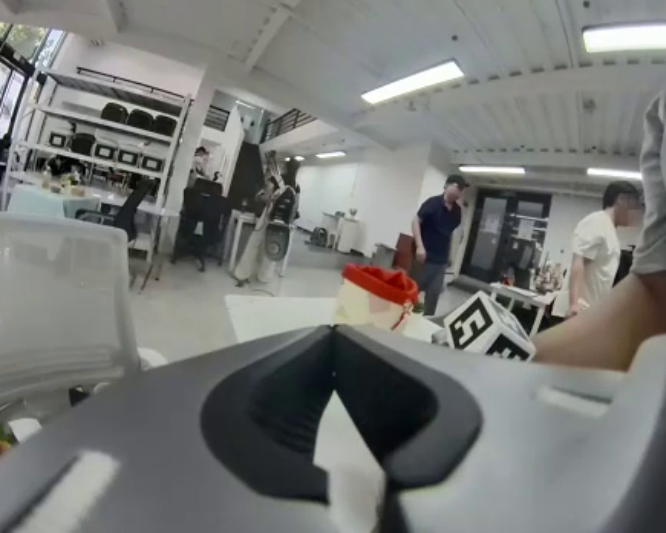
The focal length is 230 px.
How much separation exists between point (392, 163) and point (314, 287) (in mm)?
2944

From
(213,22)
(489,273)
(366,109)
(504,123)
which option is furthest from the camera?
(489,273)

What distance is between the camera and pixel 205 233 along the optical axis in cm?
253.8

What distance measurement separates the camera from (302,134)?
15.230 ft

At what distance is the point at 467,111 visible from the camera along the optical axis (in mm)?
2406

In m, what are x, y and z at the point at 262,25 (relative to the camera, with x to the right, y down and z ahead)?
(-0.751, -2.502, 1.532)

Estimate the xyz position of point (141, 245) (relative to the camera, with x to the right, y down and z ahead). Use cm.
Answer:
(-215.1, -13.4, 215.0)

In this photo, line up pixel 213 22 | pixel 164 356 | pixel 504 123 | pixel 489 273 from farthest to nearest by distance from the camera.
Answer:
pixel 489 273 → pixel 504 123 → pixel 213 22 → pixel 164 356

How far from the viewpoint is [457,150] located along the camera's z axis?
3836 mm

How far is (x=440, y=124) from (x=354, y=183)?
7.872ft

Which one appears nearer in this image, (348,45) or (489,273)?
(348,45)

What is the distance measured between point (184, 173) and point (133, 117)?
97.0 centimetres

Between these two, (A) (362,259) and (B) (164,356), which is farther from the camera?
(A) (362,259)

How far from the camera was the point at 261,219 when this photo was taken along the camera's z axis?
2.598m

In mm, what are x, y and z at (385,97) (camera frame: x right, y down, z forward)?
(593, -1802, 2031)

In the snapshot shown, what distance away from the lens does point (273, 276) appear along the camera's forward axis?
10.669 ft

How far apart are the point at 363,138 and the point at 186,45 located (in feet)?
11.017

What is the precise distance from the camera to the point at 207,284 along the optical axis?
2.364 metres

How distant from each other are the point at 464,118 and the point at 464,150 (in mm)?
1280

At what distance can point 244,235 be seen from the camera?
2.913m

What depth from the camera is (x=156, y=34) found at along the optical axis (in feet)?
5.033

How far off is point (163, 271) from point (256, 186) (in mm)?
5016
